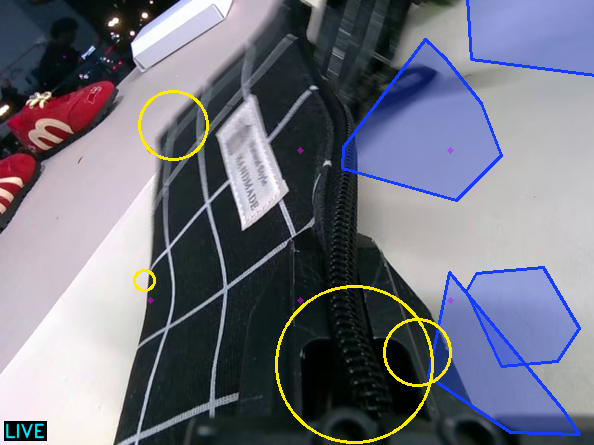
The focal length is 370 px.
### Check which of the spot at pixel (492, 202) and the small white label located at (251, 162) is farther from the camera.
The small white label located at (251, 162).

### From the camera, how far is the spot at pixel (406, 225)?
12.3 cm.

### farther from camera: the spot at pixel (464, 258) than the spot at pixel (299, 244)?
Yes.

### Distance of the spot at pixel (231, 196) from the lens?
14.1 cm.

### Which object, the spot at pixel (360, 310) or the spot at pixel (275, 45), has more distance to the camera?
The spot at pixel (275, 45).

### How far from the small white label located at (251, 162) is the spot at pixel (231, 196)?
1.5 cm.

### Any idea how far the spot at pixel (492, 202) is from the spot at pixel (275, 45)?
10.4 cm.

